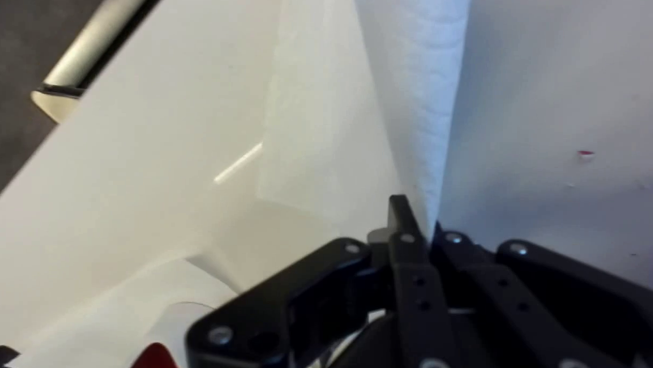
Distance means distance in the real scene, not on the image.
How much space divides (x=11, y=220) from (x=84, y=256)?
6.1 cm

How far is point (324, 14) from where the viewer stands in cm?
20.3

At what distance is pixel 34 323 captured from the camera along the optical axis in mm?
378

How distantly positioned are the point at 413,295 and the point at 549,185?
0.175m

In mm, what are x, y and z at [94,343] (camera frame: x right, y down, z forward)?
(-218, 150, 375)

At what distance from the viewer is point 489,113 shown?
21.3 cm

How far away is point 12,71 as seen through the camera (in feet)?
3.904

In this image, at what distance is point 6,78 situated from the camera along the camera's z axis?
120.3cm

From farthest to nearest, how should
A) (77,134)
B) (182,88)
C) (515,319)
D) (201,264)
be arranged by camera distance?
(201,264) → (77,134) → (182,88) → (515,319)

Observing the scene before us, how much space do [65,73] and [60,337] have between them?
0.248 meters

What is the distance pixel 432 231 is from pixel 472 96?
107 mm

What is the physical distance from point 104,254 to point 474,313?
0.308 metres

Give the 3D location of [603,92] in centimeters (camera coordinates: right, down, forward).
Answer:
(14.2, -4.7, 19.8)

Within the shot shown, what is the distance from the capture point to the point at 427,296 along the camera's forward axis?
0.299 ft

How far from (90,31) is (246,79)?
0.477ft

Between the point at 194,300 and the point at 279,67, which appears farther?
the point at 194,300

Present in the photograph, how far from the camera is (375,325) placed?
3.61 inches

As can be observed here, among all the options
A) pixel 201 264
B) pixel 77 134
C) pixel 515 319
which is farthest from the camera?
pixel 201 264

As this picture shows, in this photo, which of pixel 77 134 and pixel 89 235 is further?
pixel 89 235

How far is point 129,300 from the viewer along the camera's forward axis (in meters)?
0.337

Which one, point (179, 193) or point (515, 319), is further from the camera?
point (179, 193)

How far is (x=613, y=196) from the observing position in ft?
0.731

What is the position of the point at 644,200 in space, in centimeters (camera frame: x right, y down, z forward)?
(18.1, 0.9, 22.1)
